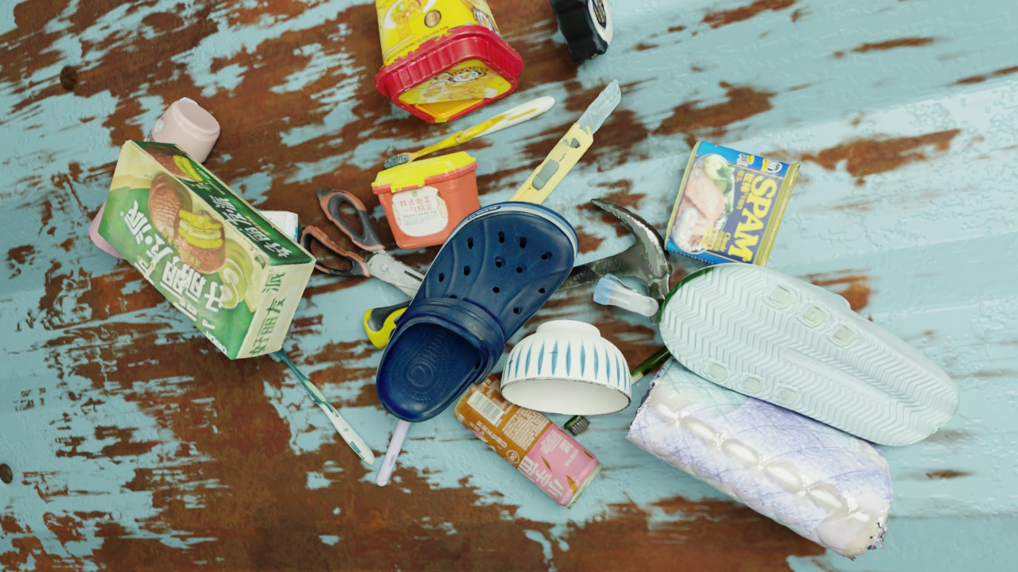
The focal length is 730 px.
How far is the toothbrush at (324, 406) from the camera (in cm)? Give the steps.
Edge pixels: (276, 351), (374, 463)
True span across the line of sight ≈ 16.9 cm
Span in the image = √((374 − 276)² + (463 − 351)²) = 149 px
Depth = focal length × true span / span in the image = 730 × 16.9 / 149 = 82.8 cm
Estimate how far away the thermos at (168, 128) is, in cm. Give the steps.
Edge pixels: (202, 107), (107, 253)
True span across the line of sight ≈ 20.1 cm
Span in the image = √((202 − 107)² + (253 − 107)²) = 174 px
Depth = focal length × true span / span in the image = 730 × 20.1 / 174 = 84.3 cm
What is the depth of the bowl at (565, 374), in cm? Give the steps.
Edge pixels: (502, 371), (629, 370)
True span across the line of sight ≈ 11.5 cm
Span in the image = √((629 − 502)² + (371 − 370)²) = 127 px
Depth = focal length × true span / span in the image = 730 × 11.5 / 127 = 66.1 cm
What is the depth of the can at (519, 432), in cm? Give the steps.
Edge pixels: (467, 389), (584, 489)
True span across the line of sight ≈ 15.1 cm
Span in the image = √((584 − 467)² + (489 − 389)²) = 154 px
Depth = focal length × true span / span in the image = 730 × 15.1 / 154 = 71.6 cm
